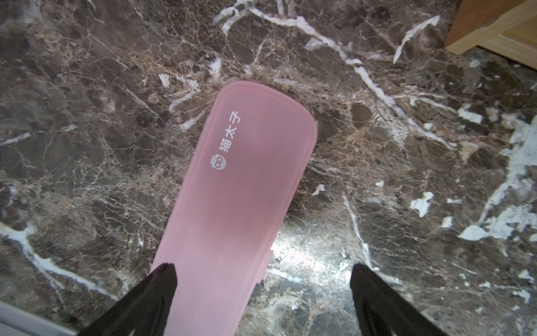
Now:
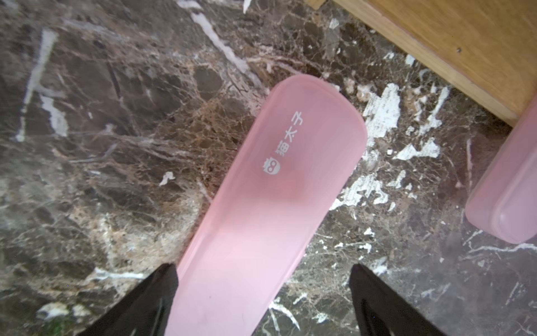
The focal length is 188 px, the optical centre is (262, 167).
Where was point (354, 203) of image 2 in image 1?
[503, 236]
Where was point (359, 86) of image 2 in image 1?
[504, 115]
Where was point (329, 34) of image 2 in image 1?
[470, 72]
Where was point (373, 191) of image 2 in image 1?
[528, 226]
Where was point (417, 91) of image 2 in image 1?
out of view
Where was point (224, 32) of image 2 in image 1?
[377, 77]
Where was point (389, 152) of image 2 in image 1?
out of view
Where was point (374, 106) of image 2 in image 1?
[523, 134]
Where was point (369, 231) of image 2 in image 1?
[526, 274]
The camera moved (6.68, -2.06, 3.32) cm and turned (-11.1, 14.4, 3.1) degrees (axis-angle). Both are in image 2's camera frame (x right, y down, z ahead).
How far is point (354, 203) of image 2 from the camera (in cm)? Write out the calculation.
In image 1: (503, 236)
Lens distortion: small
Without the rotation = (503, 236) rotated by (11.1, -14.4, -3.1) degrees = (403, 178)
Parallax in x = 403 - 354 = 49 px
Pixels from centre = 403 - 262 = 141 px
Depth = (focal length · move right - pixels from centre · move ahead) / parallax = (188 · 6.68 - 141 · 3.32) / 49 = (1255.84 - 468.12) / 49 = 787.72 / 49 = 16.1 cm
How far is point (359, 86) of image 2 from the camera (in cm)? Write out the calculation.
In image 1: (504, 115)
Lens distortion: small, but non-square pixels can throw off triangulation
Depth by eye ≈ 13.4 cm
